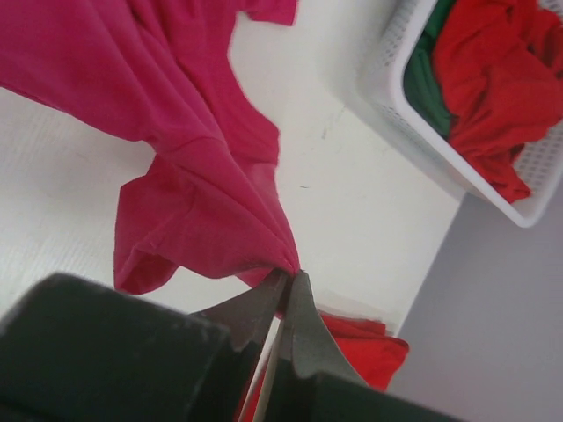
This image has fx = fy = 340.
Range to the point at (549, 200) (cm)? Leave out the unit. 43.9
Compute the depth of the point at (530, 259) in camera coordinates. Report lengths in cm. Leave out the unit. 44.7
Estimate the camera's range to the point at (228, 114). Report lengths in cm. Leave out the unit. 27.2
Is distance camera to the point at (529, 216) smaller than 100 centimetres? yes
